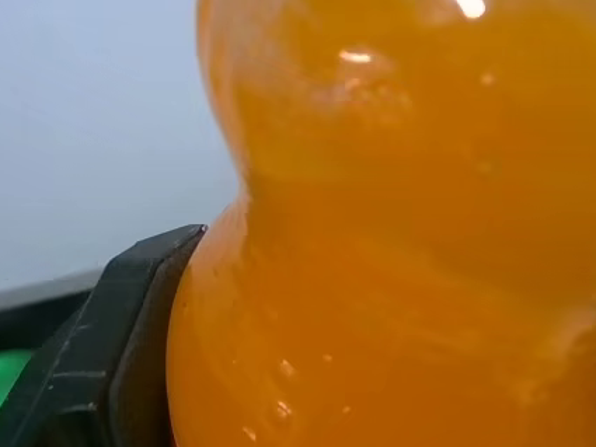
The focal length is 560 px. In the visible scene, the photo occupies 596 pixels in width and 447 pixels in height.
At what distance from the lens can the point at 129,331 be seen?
0.209 feet

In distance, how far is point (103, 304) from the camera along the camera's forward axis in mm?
69

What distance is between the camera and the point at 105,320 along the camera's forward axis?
66mm

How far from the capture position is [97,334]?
6.4 centimetres

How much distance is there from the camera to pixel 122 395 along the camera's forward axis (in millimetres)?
59

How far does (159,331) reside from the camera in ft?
0.224

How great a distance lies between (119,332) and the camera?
6.3 centimetres
